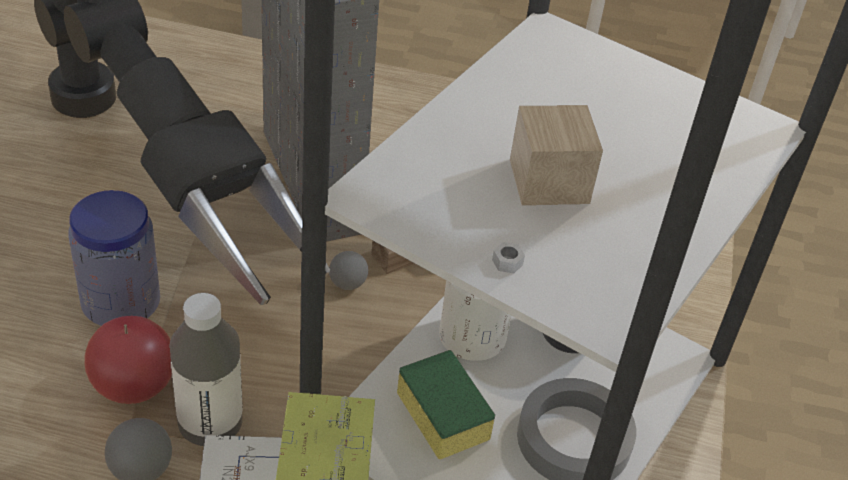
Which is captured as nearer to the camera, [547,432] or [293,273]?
[547,432]

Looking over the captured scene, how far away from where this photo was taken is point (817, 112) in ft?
3.153

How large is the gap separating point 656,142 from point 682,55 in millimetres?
1881

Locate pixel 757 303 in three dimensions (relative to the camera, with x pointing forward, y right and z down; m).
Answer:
(2.205, 0.616, 0.117)

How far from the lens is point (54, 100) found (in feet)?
4.490

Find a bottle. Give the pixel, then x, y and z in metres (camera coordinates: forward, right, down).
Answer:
(206,372), at (0.997, -0.182, 0.111)

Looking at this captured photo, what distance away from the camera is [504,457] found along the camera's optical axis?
1078 millimetres

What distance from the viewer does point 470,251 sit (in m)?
0.846

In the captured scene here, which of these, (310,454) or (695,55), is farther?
(695,55)

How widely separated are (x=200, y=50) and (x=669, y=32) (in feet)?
5.252

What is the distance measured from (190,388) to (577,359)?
0.381 m

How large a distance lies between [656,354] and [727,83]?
613mm

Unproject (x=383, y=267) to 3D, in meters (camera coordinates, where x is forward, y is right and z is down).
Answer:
(1.240, -0.042, 0.029)

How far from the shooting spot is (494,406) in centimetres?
111.8

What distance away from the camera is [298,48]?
1.149 meters

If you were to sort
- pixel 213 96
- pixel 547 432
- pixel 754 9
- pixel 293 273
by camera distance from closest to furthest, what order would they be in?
pixel 754 9, pixel 547 432, pixel 293 273, pixel 213 96

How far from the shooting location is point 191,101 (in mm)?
1111

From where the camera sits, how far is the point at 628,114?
3.196ft
